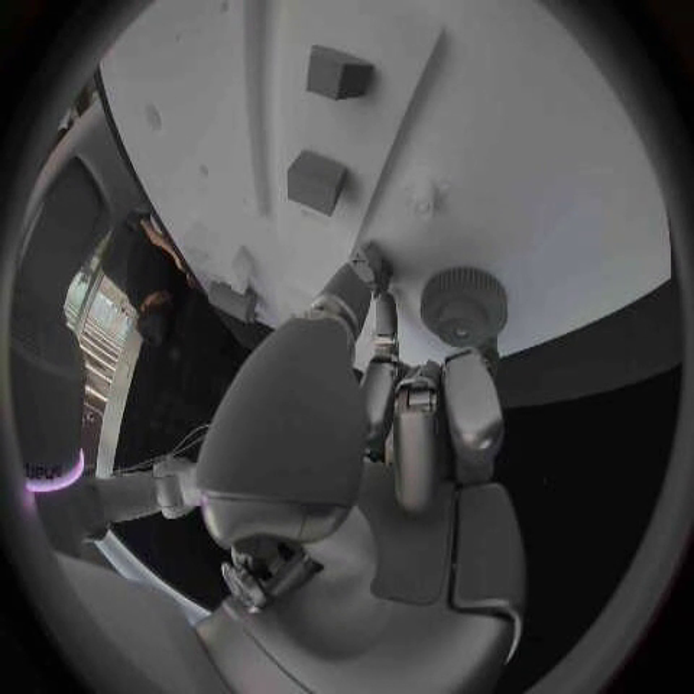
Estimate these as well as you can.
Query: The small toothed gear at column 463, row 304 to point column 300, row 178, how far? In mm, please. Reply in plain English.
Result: The actual distance between the small toothed gear at column 463, row 304 and point column 300, row 178 is close to 101 millimetres.
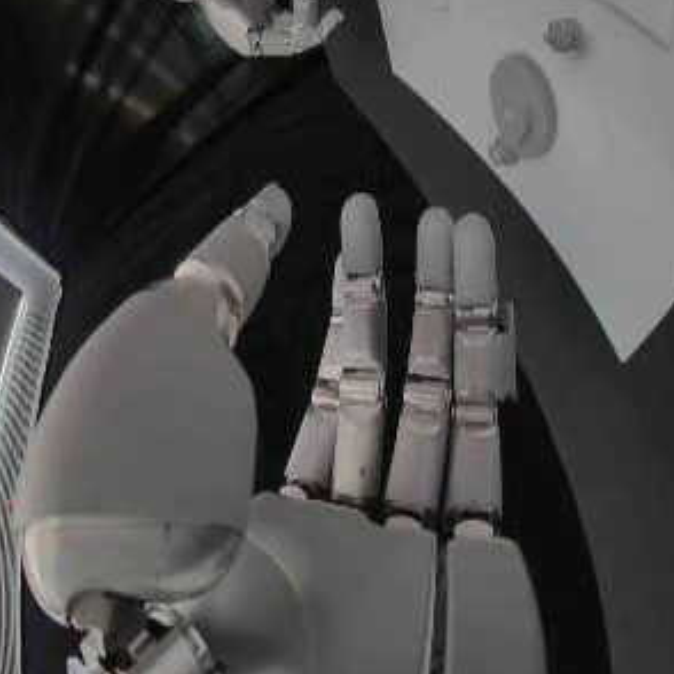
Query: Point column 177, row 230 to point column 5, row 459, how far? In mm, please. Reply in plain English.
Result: The actual distance between point column 177, row 230 and point column 5, row 459 is close to 1134 millimetres.
